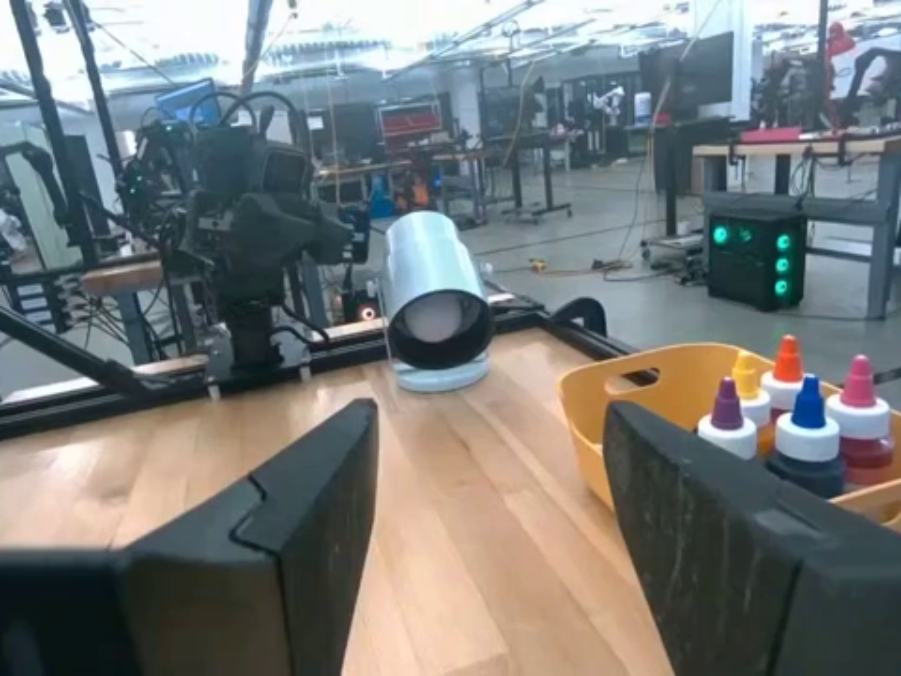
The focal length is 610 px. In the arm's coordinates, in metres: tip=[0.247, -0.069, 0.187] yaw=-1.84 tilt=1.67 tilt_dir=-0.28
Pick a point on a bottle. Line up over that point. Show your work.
Bottle: pixel (808, 460)
Going straight down, the gripper lands: below the image
Error right in the image: about 0.161 m
Error up in the image: about 0.169 m
Image right, in the arm's axes = (cos(yaw), sin(yaw)) = (cos(-1.84), sin(-1.84)) = (-0.266, -0.964)
Image up, in the arm's axes = (-sin(yaw), cos(yaw)) = (0.964, -0.266)
Move = error right * image right + error up * image up = 0.161 * (-0.266, -0.964) + 0.169 * (0.964, -0.266) = (0.120, -0.200) m
Goal = tip + move = (0.247, -0.069) + (0.120, -0.200) = (0.367, -0.269) m
Distance to move = sqrt(0.120^2 + (-0.200)^2) = 0.233 m
Already lined up (within 0.02 m)? 0.233 >= 0.02, so no
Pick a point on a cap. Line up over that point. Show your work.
Cap: pixel (727, 414)
Going straight down, the gripper lands: below the image
Error right in the image: about 0.128 m
Error up in the image: about 0.185 m
Image right, in the arm's axes = (cos(yaw), sin(yaw)) = (cos(-1.84), sin(-1.84)) = (-0.266, -0.964)
Image up, in the arm's axes = (-sin(yaw), cos(yaw)) = (0.964, -0.266)
Move = error right * image right + error up * image up = 0.128 * (-0.266, -0.964) + 0.185 * (0.964, -0.266) = (0.144, -0.173) m
Goal = tip + move = (0.247, -0.069) + (0.144, -0.173) = (0.391, -0.242) m
Distance to move = sqrt(0.144^2 + (-0.173)^2) = 0.225 m
Already lined up (within 0.02 m)? 0.225 >= 0.02, so no
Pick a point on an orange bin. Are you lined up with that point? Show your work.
Orange bin: pixel (689, 367)
Going straight down, the gripper lands: below the image
Error right in the image: about 0.177 m
Error up in the image: about 0.349 m
Image right, in the arm's axes = (cos(yaw), sin(yaw)) = (cos(-1.84), sin(-1.84)) = (-0.266, -0.964)
Image up, in the arm's axes = (-sin(yaw), cos(yaw)) = (0.964, -0.266)
Move = error right * image right + error up * image up = 0.177 * (-0.266, -0.964) + 0.349 * (0.964, -0.266) = (0.289, -0.263) m
Goal = tip + move = (0.247, -0.069) + (0.289, -0.263) = (0.536, -0.332) m
Distance to move = sqrt(0.289^2 + (-0.263)^2) = 0.391 m
Lined up (within 0.02 m)? 0.391 >= 0.02, so no
